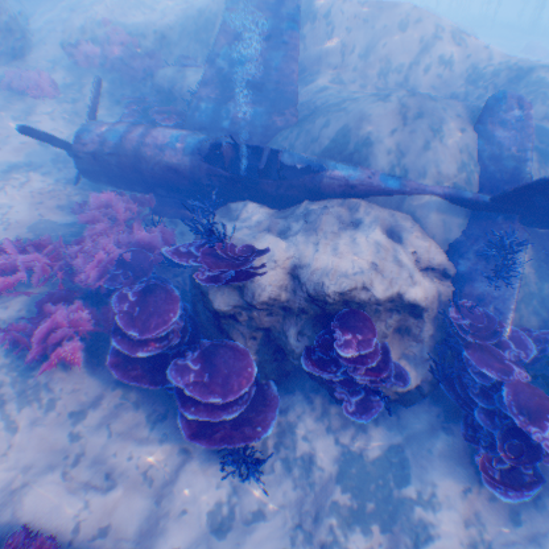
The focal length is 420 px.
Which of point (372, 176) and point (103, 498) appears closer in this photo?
point (103, 498)

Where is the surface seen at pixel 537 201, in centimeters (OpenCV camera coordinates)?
(455, -127, 679)

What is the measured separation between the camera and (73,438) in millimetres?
6078

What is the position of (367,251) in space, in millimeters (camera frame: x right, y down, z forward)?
(1472, -368, 6433)

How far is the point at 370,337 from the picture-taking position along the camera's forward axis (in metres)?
5.87

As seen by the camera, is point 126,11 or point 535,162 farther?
point 126,11

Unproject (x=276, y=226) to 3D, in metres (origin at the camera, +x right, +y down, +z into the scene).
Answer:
(0.07, -0.84, 7.31)

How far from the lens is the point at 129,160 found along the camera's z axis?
29.9 ft

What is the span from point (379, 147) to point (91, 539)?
7.40m

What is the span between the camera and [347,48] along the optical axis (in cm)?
1202

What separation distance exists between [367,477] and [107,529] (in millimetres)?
3417

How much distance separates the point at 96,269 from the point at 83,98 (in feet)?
30.0

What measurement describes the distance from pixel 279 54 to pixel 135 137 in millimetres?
4284

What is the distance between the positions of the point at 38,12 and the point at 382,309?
21.4 meters

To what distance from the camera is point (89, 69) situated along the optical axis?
15044mm

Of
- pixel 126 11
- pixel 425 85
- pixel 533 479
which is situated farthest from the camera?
pixel 126 11

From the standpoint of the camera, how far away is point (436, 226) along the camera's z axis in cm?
741

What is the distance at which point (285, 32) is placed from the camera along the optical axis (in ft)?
34.9

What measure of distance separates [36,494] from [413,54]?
41.3 ft

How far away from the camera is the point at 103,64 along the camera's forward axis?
1516 cm

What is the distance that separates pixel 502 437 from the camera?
5.47m

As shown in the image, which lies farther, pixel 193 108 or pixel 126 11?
pixel 126 11

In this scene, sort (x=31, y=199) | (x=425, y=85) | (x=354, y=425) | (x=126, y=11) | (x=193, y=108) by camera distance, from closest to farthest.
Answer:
(x=354, y=425)
(x=31, y=199)
(x=193, y=108)
(x=425, y=85)
(x=126, y=11)
